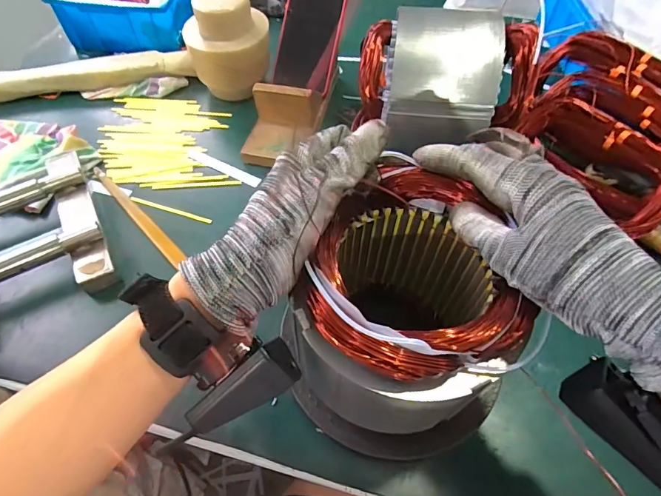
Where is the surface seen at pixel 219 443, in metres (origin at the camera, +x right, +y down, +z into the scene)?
(-0.094, 0.164, 0.348)

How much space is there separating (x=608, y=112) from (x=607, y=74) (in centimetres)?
4.5

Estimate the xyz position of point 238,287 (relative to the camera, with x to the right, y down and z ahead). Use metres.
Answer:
(-0.051, 0.022, 0.229)

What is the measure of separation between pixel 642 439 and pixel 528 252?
11.7 centimetres

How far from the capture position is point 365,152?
24.5 centimetres

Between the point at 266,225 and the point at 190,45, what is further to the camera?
the point at 190,45

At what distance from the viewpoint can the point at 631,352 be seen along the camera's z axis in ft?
0.669

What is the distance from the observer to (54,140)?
1.737ft

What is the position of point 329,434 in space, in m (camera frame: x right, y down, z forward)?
(-0.002, 0.155, 0.352)

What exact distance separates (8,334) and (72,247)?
105 millimetres

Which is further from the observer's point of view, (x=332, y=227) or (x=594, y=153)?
(x=594, y=153)

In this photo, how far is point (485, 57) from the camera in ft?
1.342

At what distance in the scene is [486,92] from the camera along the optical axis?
415 mm

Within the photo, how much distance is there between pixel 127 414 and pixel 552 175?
0.268 meters

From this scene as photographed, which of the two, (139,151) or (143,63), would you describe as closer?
(139,151)

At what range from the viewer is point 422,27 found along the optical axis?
0.425 metres

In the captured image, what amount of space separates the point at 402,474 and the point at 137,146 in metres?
0.487

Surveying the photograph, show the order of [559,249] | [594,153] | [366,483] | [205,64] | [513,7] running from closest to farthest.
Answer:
[559,249] < [366,483] < [594,153] < [205,64] < [513,7]

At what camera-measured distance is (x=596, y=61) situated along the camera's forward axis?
50.2 cm

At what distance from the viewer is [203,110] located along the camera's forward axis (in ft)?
1.994

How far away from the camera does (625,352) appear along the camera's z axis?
20.6 centimetres

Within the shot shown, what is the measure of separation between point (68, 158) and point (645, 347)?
56.7 cm

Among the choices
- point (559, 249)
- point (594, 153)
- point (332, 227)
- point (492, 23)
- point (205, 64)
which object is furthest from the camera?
point (205, 64)
